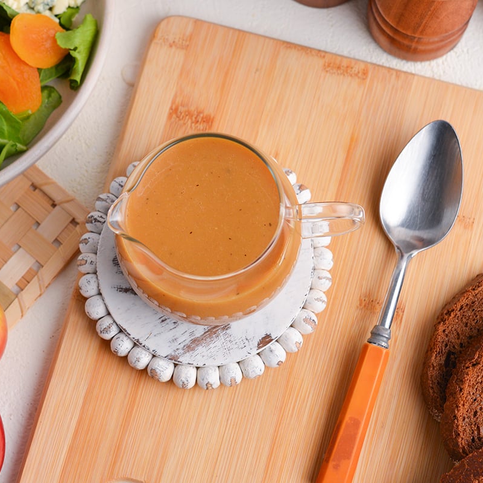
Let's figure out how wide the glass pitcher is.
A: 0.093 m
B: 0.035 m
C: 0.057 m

A

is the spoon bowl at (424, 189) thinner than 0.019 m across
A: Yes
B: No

B

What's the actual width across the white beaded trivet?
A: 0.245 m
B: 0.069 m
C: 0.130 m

C

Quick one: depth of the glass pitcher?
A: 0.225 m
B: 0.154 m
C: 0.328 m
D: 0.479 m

D

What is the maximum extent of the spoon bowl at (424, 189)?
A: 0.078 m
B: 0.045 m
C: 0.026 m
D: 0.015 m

A

